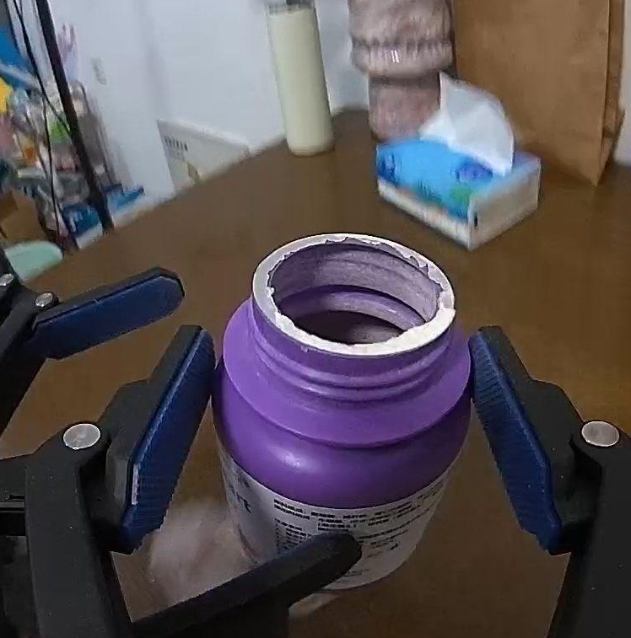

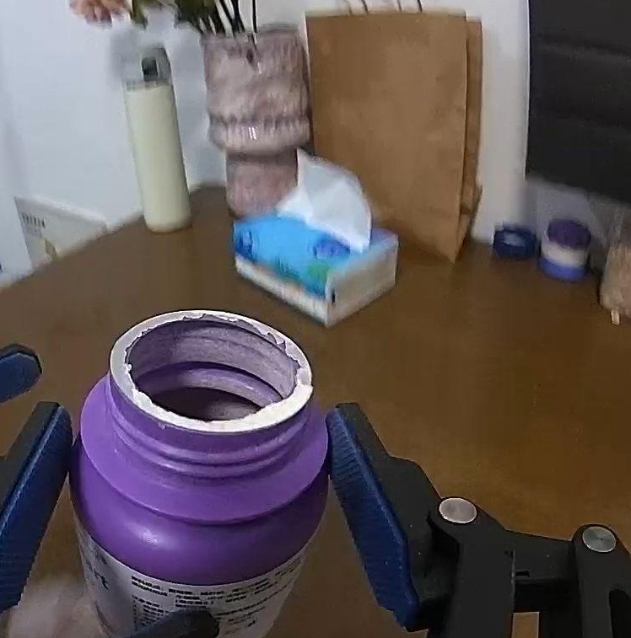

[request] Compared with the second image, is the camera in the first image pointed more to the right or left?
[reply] Left.
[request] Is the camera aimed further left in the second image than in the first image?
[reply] No.
